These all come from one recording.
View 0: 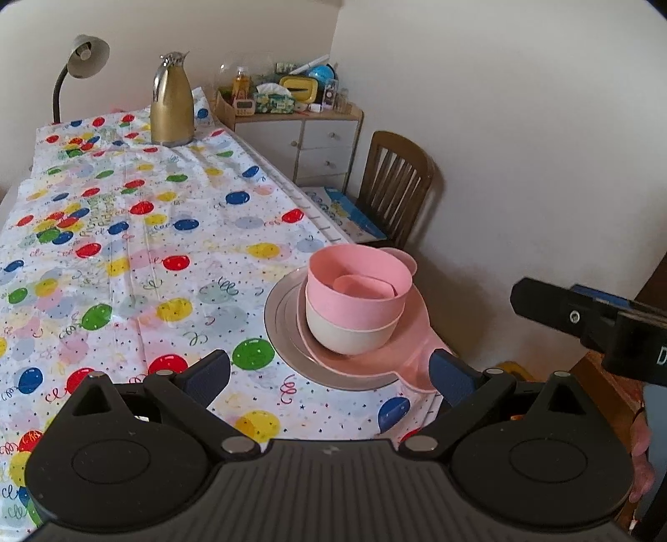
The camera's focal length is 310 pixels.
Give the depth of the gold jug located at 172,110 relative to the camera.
0.716 m

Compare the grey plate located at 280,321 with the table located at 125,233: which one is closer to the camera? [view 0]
the grey plate

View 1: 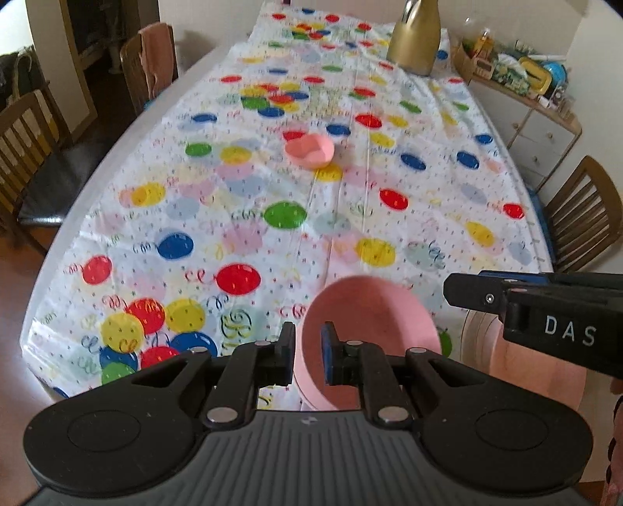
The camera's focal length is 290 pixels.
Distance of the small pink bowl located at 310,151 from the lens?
0.422 m

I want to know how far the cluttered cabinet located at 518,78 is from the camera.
0.689 m

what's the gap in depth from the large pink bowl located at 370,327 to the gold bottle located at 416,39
0.394 m

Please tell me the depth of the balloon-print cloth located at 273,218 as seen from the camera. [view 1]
0.354 m

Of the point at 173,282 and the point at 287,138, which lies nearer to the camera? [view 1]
the point at 173,282

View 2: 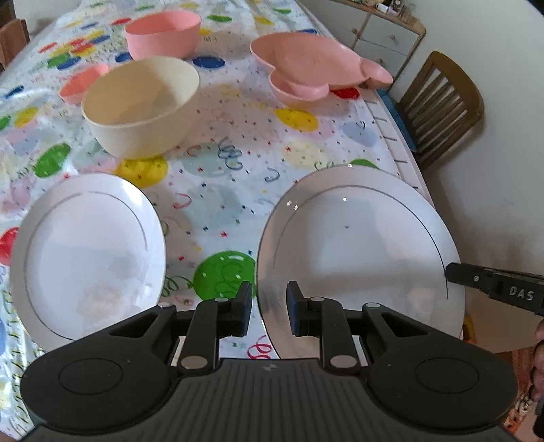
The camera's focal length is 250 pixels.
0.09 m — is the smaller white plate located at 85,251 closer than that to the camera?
no

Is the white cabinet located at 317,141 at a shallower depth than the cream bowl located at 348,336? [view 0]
no

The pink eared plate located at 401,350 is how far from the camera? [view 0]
0.356 m

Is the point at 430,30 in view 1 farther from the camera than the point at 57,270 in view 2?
yes

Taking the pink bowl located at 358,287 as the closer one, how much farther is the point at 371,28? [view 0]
0.671 m

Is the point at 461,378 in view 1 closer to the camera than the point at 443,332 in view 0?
yes

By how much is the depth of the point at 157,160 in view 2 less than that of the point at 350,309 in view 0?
0.074 m

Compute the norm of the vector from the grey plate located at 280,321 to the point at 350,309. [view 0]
0.110 m

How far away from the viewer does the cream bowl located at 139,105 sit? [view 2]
0.234 m

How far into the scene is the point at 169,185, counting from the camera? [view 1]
0.369 m

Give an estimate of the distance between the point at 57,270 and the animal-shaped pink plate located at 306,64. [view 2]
0.415 m

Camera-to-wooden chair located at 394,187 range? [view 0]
1.220 m

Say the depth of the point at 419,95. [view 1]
0.585 m

